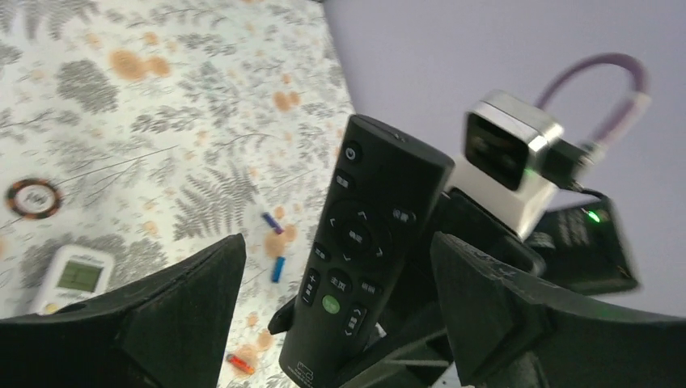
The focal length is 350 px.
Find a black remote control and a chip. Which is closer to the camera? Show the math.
Black remote control: pixel (391, 173), depth ≈ 11.8 cm
Chip: pixel (34, 197), depth ≈ 32.8 cm
Depths: 11.8 < 32.8
Closer to the camera: black remote control
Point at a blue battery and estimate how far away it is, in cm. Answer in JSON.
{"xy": [281, 259], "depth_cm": 55.8}
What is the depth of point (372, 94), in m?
0.837
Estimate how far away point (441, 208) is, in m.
0.204
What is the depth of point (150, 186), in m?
0.419
